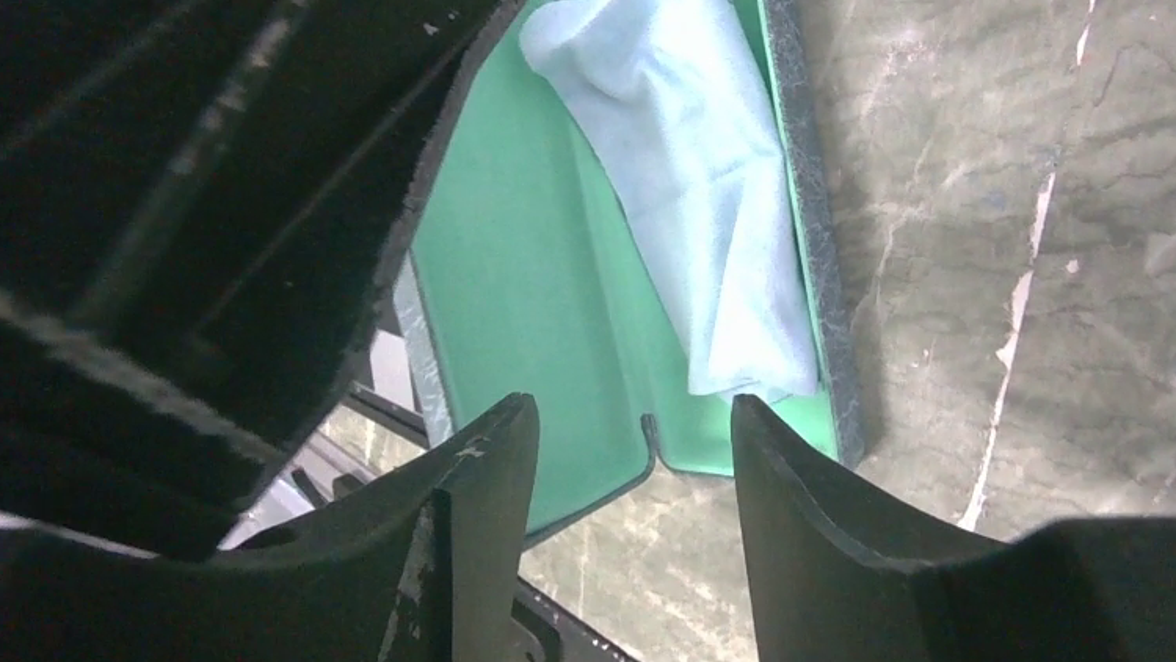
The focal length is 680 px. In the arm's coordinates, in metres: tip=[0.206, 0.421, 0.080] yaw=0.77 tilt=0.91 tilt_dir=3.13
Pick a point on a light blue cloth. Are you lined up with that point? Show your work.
Light blue cloth: pixel (640, 52)
Going straight down, the gripper lands at: (752, 354)
Offset right in the image ≈ -0.043 m
Offset up in the image ≈ 0.079 m
Image right, in the arm's axes = (cos(yaw), sin(yaw)) = (cos(0.77), sin(0.77)) = (0.718, 0.696)
Image up, in the arm's axes = (-sin(yaw), cos(yaw)) = (-0.696, 0.718)
Move = offset right · image right + offset up · image up = -0.043 · (0.718, 0.696) + 0.079 · (-0.696, 0.718) = (-0.086, 0.027) m
Target = tip + move = (0.206, 0.421) + (-0.086, 0.027) = (0.120, 0.448) m
Length of the move = √((-0.086)² + 0.027²) = 0.090 m
Lined up (within 0.02 m)? 0.090 ≥ 0.02, so no
